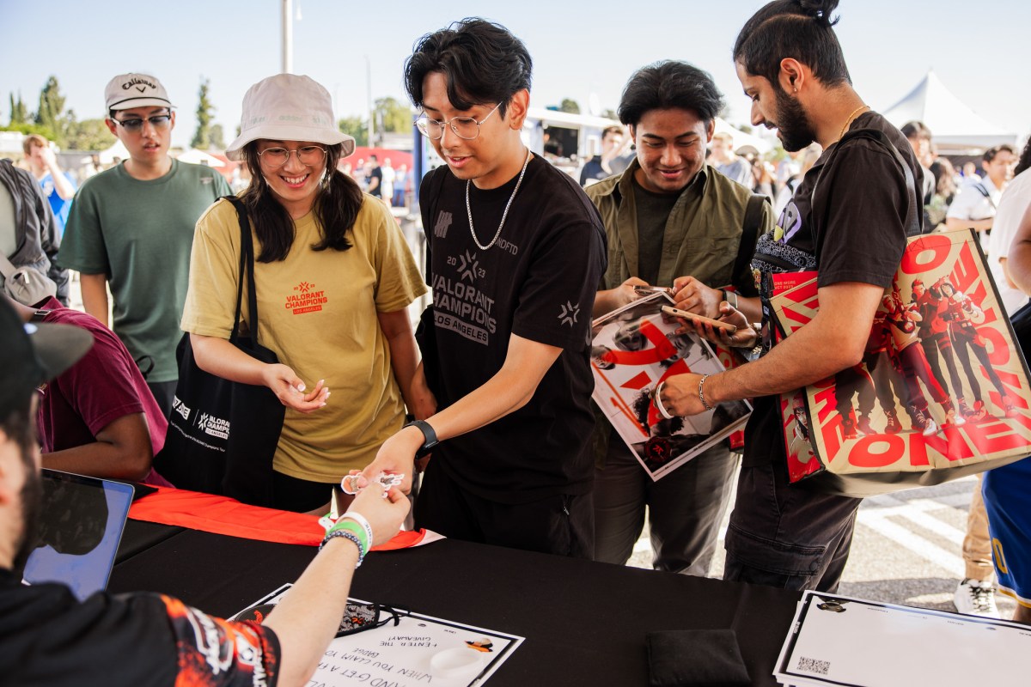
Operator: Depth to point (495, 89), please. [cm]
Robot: ~204 centimeters.
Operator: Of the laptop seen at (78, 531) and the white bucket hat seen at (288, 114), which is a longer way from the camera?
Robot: The white bucket hat.
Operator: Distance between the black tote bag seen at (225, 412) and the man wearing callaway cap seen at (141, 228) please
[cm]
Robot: ~113 centimeters.
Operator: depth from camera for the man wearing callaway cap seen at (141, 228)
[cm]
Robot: ~326 centimeters.
